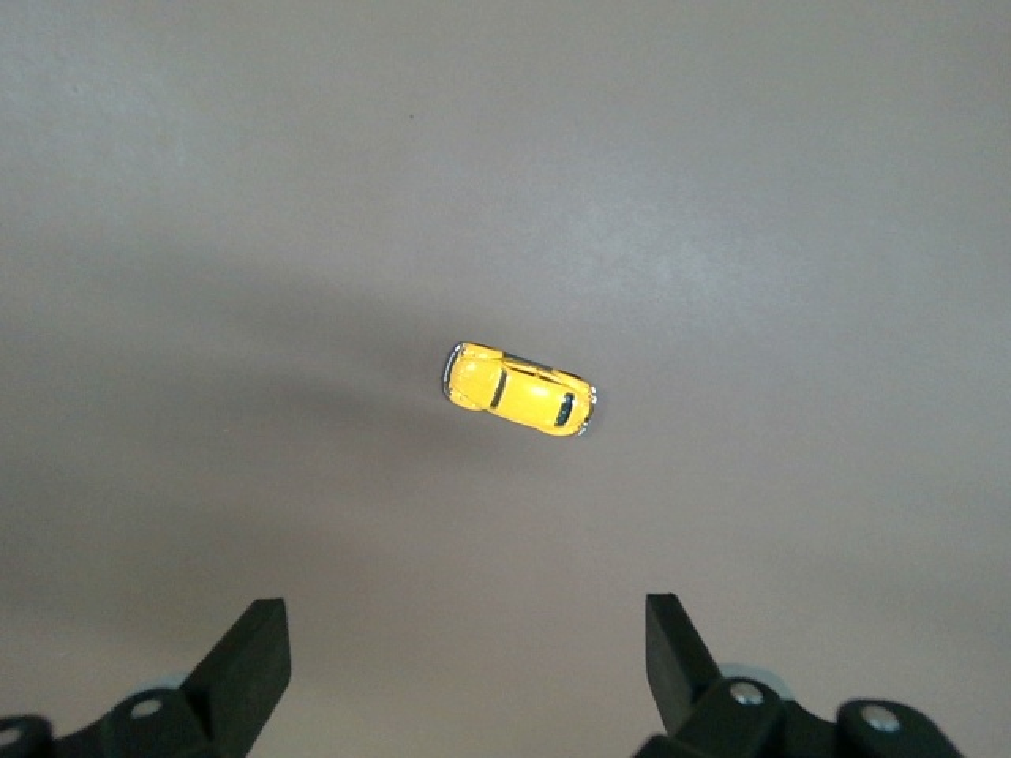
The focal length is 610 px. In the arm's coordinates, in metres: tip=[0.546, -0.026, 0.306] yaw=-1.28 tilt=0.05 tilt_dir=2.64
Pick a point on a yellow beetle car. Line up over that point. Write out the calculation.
Yellow beetle car: at (514, 387)
Going straight down, the gripper lands at: (503, 409)
Gap right in the image ≈ 0.008 m
Gap up in the image ≈ 0.015 m
Image right, in the arm's axes = (cos(yaw), sin(yaw)) = (cos(-1.28), sin(-1.28)) = (0.287, -0.958)
Image up, in the arm's axes = (-sin(yaw), cos(yaw)) = (0.958, 0.287)
Move = gap right × image right + gap up × image up = 0.008 × (0.287, -0.958) + 0.015 × (0.958, 0.287) = (0.017, -0.003) m
New position = tip + move = (0.546, -0.026) + (0.017, -0.003) = (0.563, -0.029) m
Distance to move = √(0.017² + (-0.003)²) = 0.017 m
Lined up to begin with (within 0.02 m)? 0.017 < 0.02, so yes
